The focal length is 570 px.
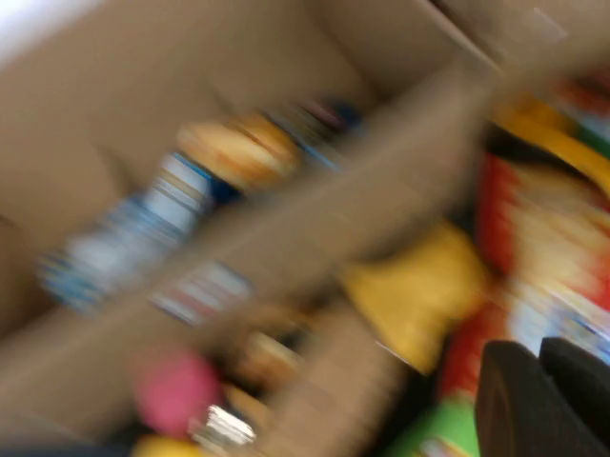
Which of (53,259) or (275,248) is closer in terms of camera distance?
(275,248)

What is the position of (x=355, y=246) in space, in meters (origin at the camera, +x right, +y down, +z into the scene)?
(0.032, 0.006, 0.336)

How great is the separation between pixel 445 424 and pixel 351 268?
0.11 m

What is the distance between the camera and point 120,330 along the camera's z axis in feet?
0.94

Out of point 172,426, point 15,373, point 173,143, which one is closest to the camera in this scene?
point 15,373

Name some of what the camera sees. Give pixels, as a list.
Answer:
- blue-and-orange snack bag [192, 200]

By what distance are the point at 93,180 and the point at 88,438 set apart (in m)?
0.19

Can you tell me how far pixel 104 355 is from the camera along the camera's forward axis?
0.975 ft

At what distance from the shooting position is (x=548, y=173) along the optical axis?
0.31 m

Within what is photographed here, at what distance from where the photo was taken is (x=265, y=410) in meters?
0.33

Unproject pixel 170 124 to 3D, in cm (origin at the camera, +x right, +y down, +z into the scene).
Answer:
(-10.1, -8.7, 44.6)

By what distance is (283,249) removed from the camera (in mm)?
294

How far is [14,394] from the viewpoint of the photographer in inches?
10.89

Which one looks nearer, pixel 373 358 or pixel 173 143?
pixel 373 358

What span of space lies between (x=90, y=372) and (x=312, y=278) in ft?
0.43

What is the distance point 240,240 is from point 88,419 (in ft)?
0.58

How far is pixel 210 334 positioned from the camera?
1.112ft

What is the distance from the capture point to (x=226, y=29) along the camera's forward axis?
1.301ft
